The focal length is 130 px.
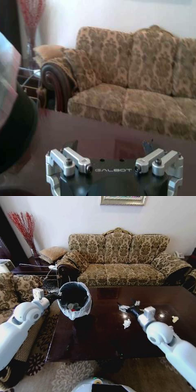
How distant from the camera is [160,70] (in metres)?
1.620

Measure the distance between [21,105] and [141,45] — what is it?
1.584 metres

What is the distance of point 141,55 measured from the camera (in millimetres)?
1666

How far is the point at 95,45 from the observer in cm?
177.1

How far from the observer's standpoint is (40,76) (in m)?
1.393

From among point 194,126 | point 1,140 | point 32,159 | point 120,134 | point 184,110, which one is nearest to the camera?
point 1,140

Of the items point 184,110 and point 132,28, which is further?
point 132,28

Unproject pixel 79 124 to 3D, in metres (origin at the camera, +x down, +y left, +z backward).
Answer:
(0.121, 0.112, -0.811)

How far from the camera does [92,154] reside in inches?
23.96

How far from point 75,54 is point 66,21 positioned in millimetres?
928

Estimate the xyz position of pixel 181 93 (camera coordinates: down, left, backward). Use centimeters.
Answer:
(-4.3, -101.2, -156.7)

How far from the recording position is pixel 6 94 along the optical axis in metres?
0.322

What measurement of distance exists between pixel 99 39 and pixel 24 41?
1.458 metres

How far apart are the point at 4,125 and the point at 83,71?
1141 millimetres

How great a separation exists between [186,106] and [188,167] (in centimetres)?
92.9

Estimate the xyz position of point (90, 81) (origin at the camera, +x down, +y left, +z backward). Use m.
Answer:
(-0.143, 0.080, -1.522)

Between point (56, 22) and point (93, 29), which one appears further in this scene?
point (56, 22)

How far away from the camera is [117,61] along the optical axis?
172.6 cm

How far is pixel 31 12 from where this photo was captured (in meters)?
2.064

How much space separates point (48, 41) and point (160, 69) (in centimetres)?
181.2

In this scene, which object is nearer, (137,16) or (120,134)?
(120,134)

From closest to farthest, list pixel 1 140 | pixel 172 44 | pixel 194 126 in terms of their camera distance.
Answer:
1. pixel 1 140
2. pixel 194 126
3. pixel 172 44

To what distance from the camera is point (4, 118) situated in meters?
0.326
